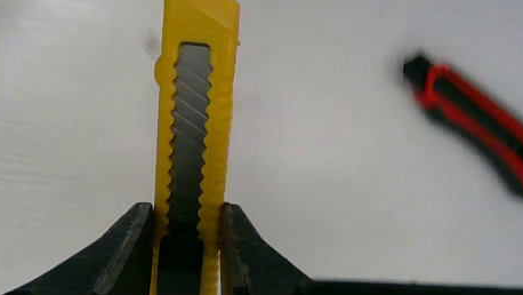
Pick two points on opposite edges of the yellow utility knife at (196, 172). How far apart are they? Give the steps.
Actual size ≈ 2.0 cm
Edge pixels: (157, 170), (225, 175)
Size in pixels = √((225 - 157)² + (175 - 170)²) = 68 px
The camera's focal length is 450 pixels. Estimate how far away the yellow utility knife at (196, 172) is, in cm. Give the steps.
Distance = focal length × actual size / size in pixels = 450 × 2.0 / 68 = 13.2 cm
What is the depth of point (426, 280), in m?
0.31
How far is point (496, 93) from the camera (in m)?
0.31
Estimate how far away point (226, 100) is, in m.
0.13
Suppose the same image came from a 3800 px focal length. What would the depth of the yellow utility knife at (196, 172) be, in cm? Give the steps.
Distance = focal length × actual size / size in pixels = 3800 × 2.0 / 68 = 111.8 cm
